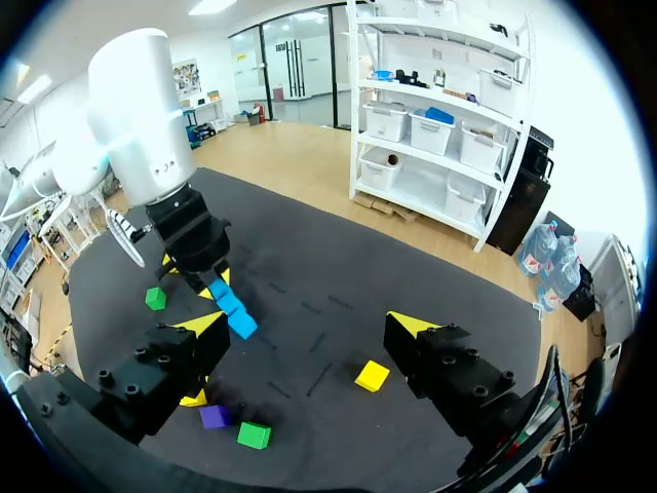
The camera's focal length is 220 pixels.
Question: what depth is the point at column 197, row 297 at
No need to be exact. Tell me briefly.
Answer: The z-distance from the camera to the point at column 197, row 297 is 0.34 metres.

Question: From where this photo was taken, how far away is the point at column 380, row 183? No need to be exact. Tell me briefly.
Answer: The z-distance from the camera to the point at column 380, row 183 is 1.47 metres.

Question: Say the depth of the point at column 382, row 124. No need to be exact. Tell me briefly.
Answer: In camera coordinates, the point at column 382, row 124 has a depth of 1.20 metres.

